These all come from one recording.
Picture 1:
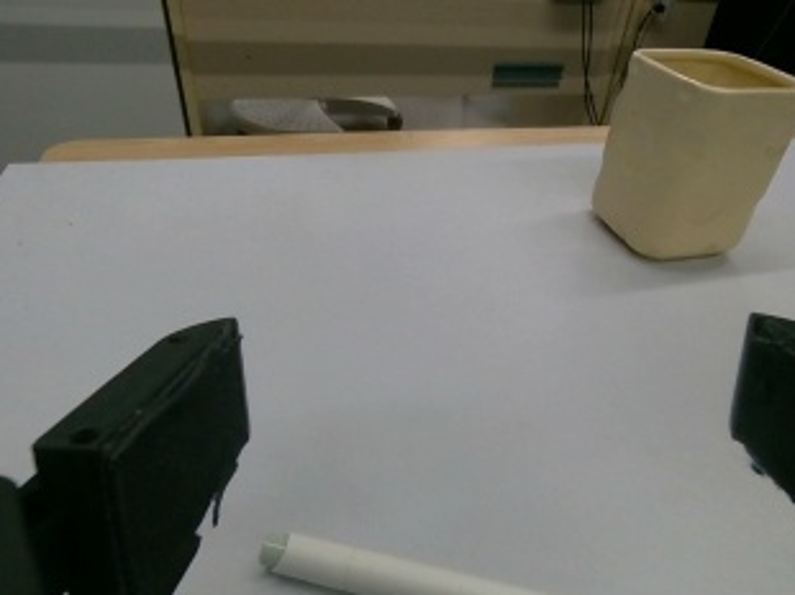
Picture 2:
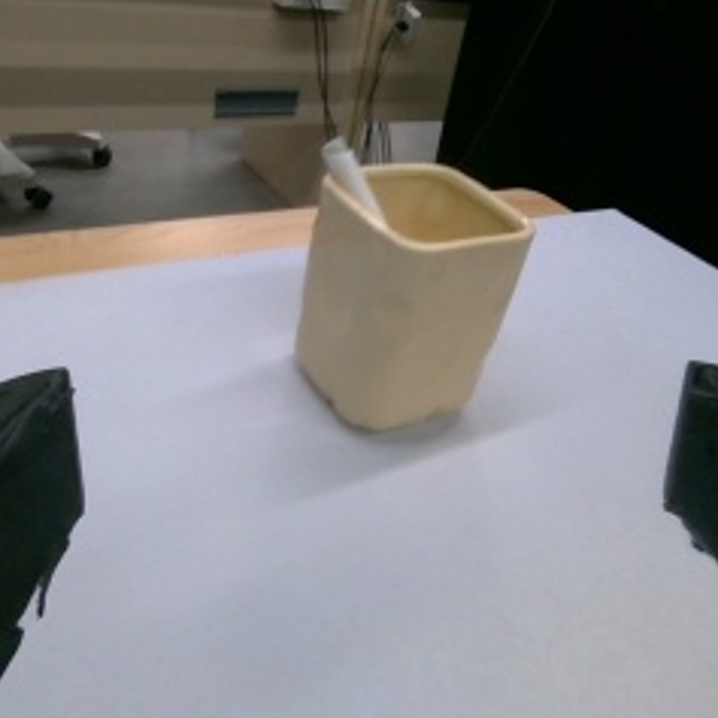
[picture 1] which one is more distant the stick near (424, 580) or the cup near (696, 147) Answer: the cup
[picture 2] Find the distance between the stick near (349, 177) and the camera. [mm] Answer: approx. 302mm
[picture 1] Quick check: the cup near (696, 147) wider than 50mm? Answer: yes
